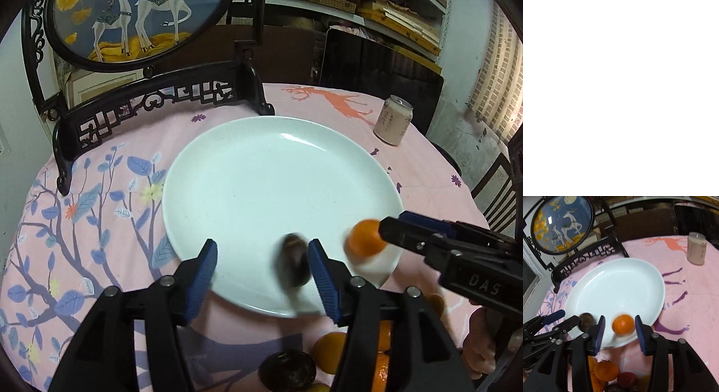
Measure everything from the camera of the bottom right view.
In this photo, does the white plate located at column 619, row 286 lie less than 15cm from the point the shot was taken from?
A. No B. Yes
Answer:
A
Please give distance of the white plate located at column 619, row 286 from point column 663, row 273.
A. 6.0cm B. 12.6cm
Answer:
B
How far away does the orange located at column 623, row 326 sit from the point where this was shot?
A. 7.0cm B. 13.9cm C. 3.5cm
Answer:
B
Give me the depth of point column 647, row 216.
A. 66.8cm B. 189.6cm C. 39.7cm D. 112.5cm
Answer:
A
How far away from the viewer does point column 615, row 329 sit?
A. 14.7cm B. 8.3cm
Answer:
A
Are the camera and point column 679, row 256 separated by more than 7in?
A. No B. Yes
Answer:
B
